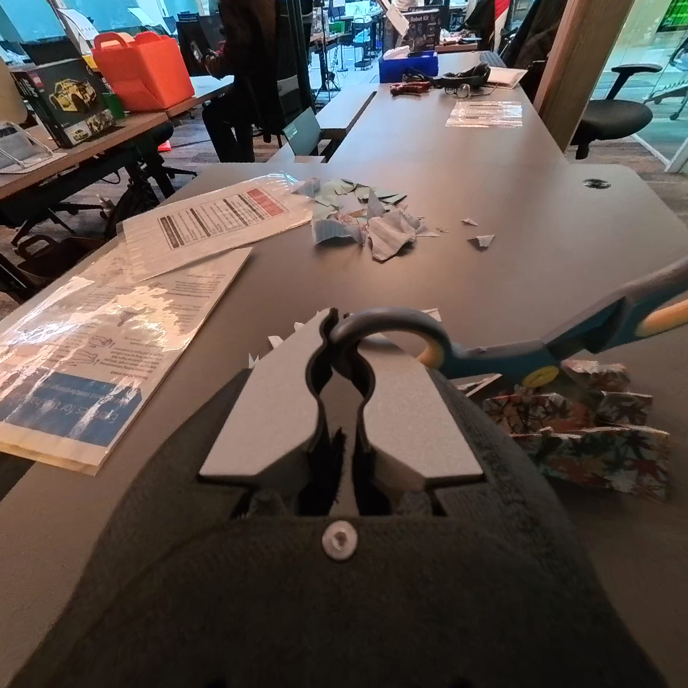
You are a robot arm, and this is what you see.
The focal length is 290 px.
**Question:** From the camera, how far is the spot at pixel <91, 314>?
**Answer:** About 12.8 inches.

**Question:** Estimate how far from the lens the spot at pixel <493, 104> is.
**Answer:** About 40.1 inches.

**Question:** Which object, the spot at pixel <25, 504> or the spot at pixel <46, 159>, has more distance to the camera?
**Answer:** The spot at pixel <46, 159>.

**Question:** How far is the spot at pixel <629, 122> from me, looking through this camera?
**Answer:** About 61.7 inches.

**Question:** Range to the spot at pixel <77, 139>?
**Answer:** About 53.6 inches.

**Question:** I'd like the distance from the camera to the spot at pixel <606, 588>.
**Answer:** About 6.0 inches.

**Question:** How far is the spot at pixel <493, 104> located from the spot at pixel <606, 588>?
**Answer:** About 53.5 inches.

